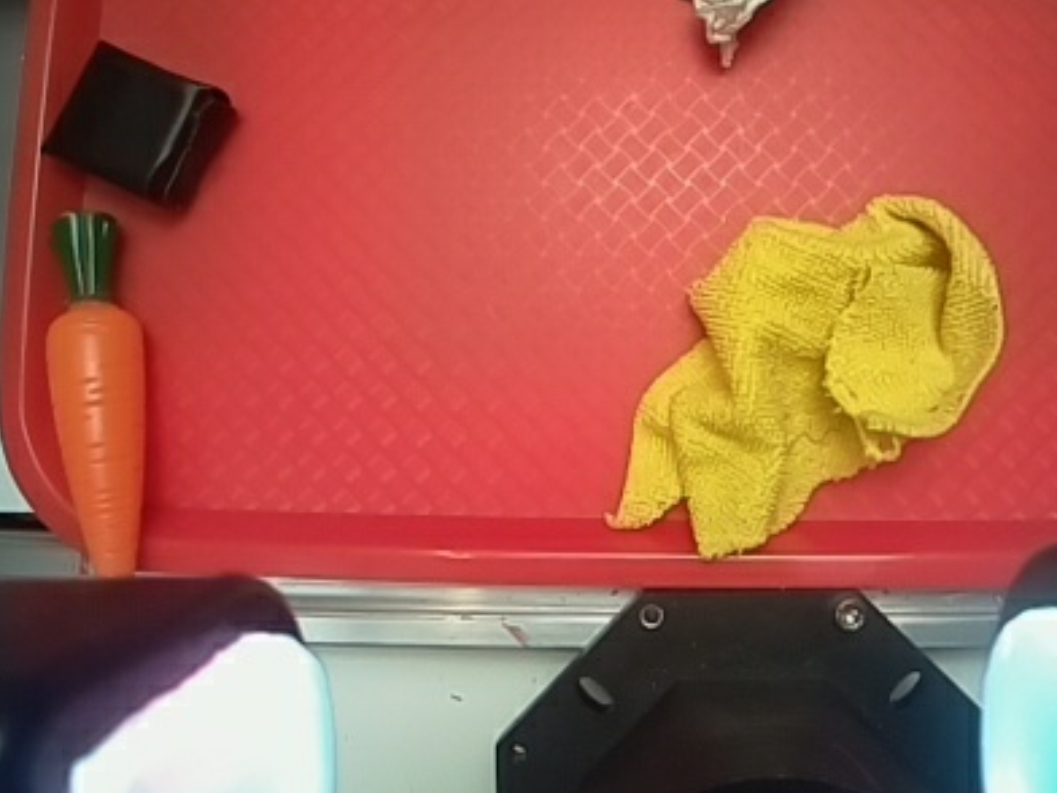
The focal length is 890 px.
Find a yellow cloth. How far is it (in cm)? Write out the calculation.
Pixel: (826, 362)
Edge pixels: (629, 461), (981, 247)
Span in pixels = √((981 - 629)² + (461 - 247)²) = 412 px
Real span ≈ 12.1 cm
Depth = focal length × real span / span in pixels = 890 × 12.1 / 412 = 26.1 cm
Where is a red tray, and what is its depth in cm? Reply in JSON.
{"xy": [481, 190], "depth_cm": 28.7}
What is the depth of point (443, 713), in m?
0.274
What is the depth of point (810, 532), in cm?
26.6
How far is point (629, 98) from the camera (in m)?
0.289
